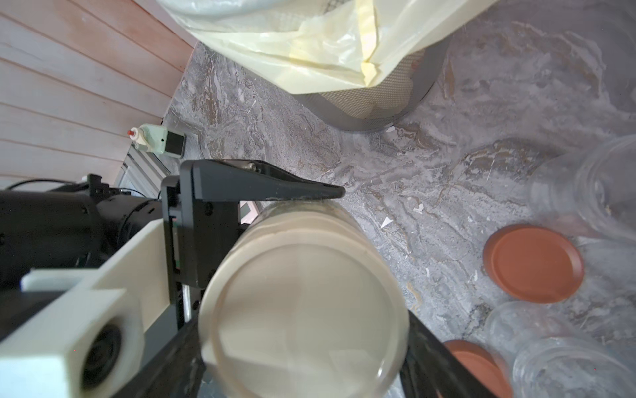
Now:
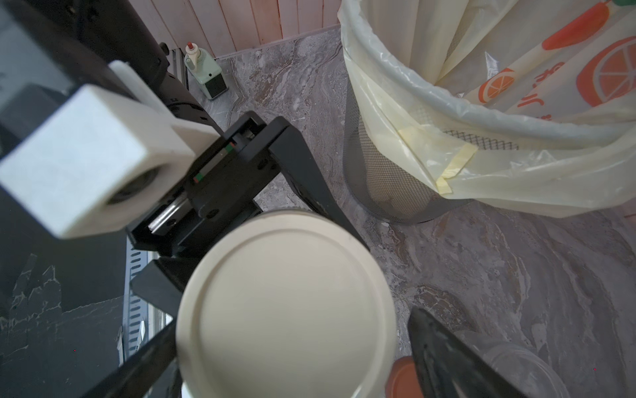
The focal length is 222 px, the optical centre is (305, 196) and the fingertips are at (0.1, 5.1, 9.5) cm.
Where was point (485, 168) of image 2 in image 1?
[394, 10]
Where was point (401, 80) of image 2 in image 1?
[228, 10]
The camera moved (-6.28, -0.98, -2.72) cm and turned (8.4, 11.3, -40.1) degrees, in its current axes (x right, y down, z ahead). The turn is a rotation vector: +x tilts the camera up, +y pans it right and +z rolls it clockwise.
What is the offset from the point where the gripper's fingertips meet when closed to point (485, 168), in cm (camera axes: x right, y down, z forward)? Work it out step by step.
Same point in image 1: (394, 10)
Lens distortion: small
With the camera's turn undone = (394, 10) rotated by (-8.4, -11.3, 40.1) degrees = (416, 139)
Parallax in x = 416 - 485 = -69 px
Pixels from centre = 416 - 305 = 111 px
Depth = (focal length · move right - pixels from centre · move ahead) / parallax = (222 · (-6.28) - 111 · (-2.72)) / (-69) = (-1394.16 - (-301.92)) / (-69) = -1092.24 / (-69) = 15.8 cm
Right of the camera ≈ 12.9 cm
Down from the camera ≈ -1.8 cm
Offset = (right, down, depth) - fingertips = (12.9, -1.8, 15.8) - (0.1, 5.1, 9.5) = (12.8, -6.9, 6.3) cm
Would closing now pinch that exact spot? no
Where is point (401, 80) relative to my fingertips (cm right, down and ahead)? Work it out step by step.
Same point in image 1: (228, 10)
Lens distortion: small
With the camera's turn undone = (228, 10) rotated by (-8.4, -11.3, 40.1) degrees = (312, 35)
Parallax in x = 312 - 401 = -89 px
Pixels from centre = 312 - 305 = 7 px
Depth = (focal length · move right - pixels from centre · move ahead) / parallax = (222 · (-6.28) - 7 · (-2.72)) / (-89) = (-1394.16 - (-19.04)) / (-89) = -1375.12 / (-89) = 15.5 cm
Right of the camera ≈ 6.7 cm
Down from the camera ≈ -7.5 cm
Offset = (right, down, depth) - fingertips = (6.7, -7.5, 15.5) - (0.1, 5.1, 9.5) = (6.6, -12.6, 6.0) cm
Would closing now pinch that exact spot? no
